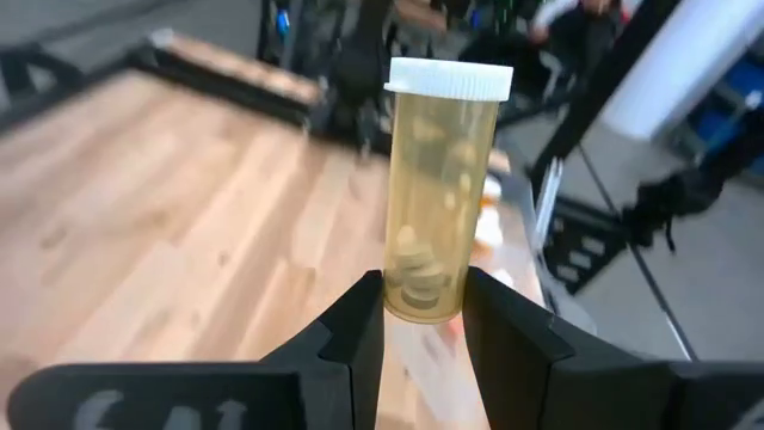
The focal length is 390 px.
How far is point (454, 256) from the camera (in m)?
0.096
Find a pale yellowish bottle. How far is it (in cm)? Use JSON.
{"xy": [449, 91], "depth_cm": 7.8}
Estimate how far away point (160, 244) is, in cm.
42.0
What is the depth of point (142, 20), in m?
2.721
